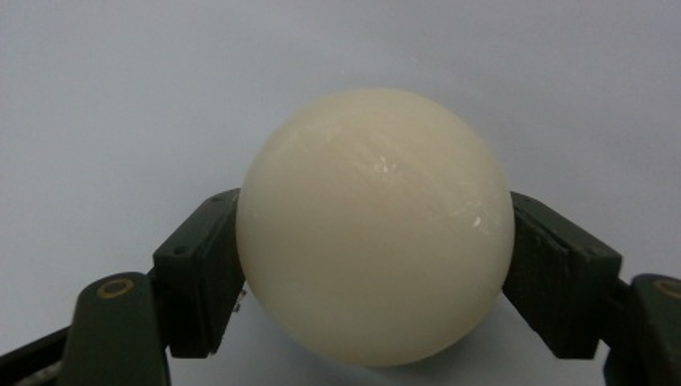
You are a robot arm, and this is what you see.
Q1. Let me know the depth of the ball @ column 378, row 230. Give it in cm. Roughly is fine. Leave out the unit.
A1. 7

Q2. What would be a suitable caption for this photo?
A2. Cream ball between gripper fingers

Q3. So how far away from us is the spot at column 373, row 266 in this picture? Give it in cm. Roughly is fine. Leave out the unit.
A3. 7

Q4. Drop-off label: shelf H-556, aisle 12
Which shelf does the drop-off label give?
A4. H-556

Q5. Tell which is farther away: the spot at column 659, row 290 or the spot at column 416, row 26.
A5. spot at column 416, row 26

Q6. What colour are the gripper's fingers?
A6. The gripper's fingers are black.

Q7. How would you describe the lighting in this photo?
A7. Dim and soft, with small highlights

